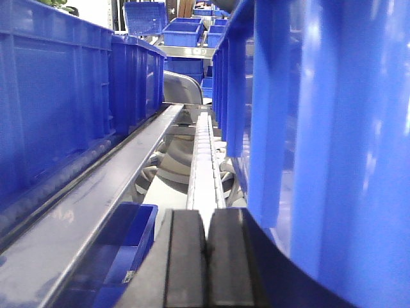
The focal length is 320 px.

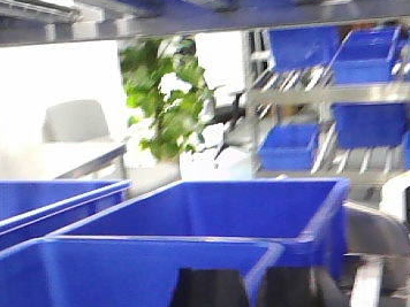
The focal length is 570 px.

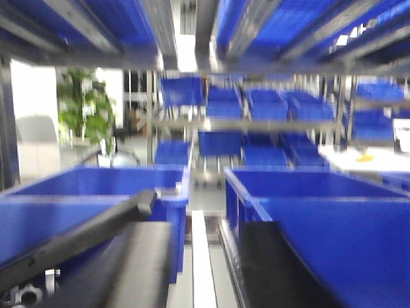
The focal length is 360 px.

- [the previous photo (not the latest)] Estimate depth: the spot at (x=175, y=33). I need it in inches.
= 45.9
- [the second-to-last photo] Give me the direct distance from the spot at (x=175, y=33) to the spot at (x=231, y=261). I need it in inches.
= 25.2
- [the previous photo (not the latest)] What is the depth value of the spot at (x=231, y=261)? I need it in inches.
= 25.6
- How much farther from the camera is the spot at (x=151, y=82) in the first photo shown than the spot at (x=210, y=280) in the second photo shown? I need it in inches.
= 25.1
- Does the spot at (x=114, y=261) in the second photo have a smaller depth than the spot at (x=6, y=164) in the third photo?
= yes
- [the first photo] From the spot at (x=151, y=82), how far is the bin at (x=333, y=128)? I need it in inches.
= 25.5
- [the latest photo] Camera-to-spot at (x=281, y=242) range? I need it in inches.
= 4.1
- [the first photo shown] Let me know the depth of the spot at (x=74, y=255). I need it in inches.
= 8.0
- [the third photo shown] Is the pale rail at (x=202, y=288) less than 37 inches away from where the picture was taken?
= yes
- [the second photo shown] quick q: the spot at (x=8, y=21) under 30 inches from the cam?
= no
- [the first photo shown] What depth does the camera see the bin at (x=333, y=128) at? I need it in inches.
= 5.8
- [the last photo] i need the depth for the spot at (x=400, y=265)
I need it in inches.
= 29.2
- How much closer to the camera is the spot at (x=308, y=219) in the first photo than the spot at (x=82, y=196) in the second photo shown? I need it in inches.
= 35.5
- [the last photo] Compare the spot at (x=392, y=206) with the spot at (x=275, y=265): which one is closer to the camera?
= spot at (x=275, y=265)
